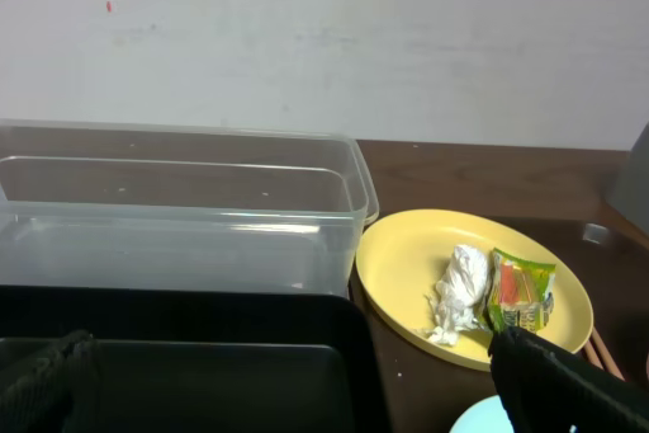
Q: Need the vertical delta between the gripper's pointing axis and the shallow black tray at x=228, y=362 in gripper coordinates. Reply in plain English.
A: The up/down move of the end effector in its own frame that lines it up with the shallow black tray at x=228, y=362 is 14.4 cm down.
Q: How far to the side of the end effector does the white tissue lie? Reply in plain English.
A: The left/right displacement of the white tissue relative to the tool tip is 13.0 cm to the right.
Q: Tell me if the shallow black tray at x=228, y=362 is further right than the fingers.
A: No
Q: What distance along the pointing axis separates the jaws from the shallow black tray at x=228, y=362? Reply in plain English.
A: Measured along the approach axis, the fingertips are short of the shallow black tray at x=228, y=362 by 13.1 cm.
